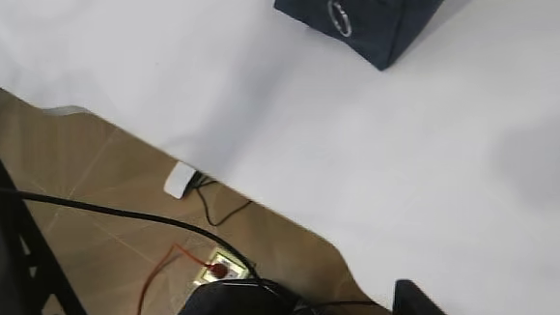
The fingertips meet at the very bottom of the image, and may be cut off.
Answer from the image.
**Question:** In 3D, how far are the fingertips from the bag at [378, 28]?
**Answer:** 0.308 m

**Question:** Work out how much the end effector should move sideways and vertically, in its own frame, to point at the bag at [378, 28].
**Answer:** right: 0.063 m; up: 0.051 m

